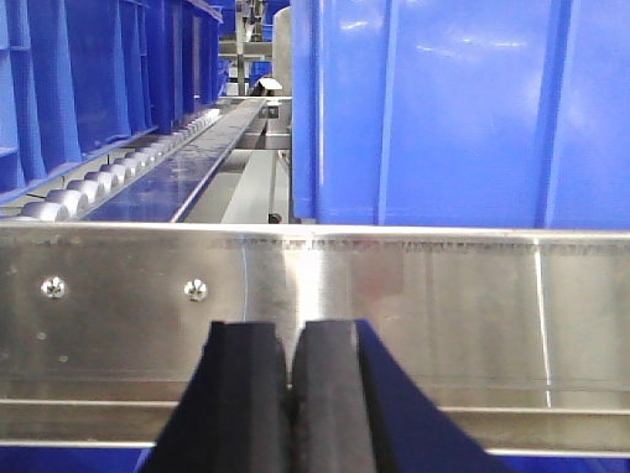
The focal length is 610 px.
Say the depth of the point at column 579, row 385. I need it in m. Leave out the unit.
0.262
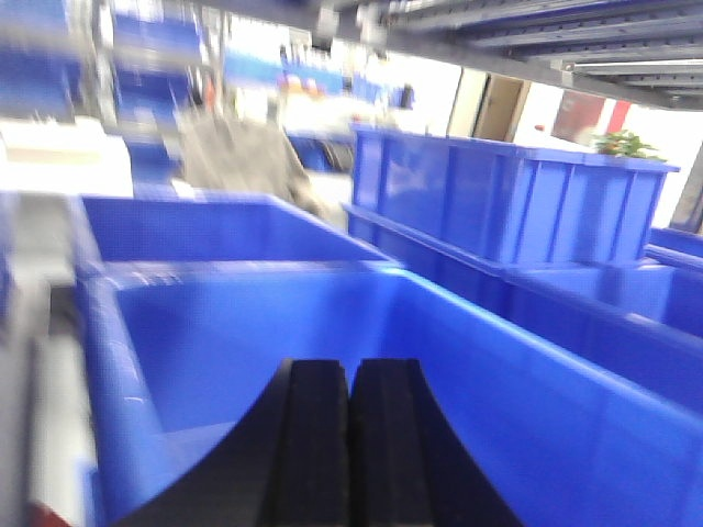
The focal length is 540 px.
Say the depth of the point at column 390, row 351. I need it in m. Leave out the unit.
0.582
